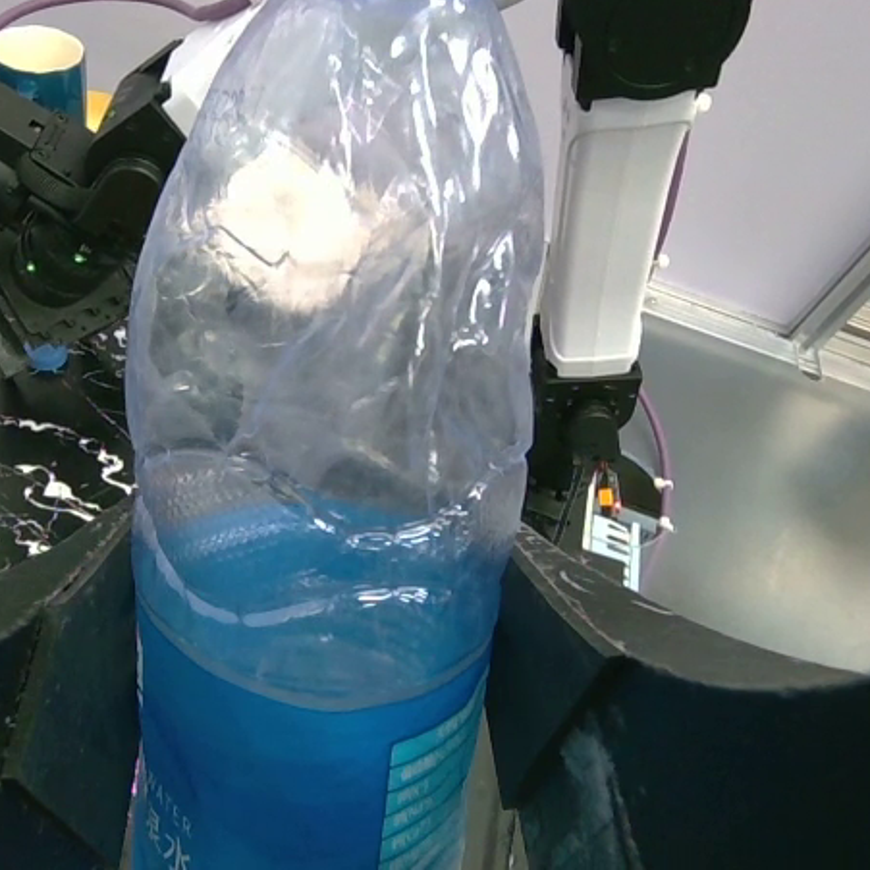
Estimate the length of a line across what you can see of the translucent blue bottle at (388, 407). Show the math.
Physical size ≈ 5.6 cm
Edges: (128, 407), (531, 407)
Apparent size = 531 − 128 = 403 px
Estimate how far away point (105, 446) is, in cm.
56.5
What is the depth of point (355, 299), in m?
0.089
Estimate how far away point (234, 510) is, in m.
0.094
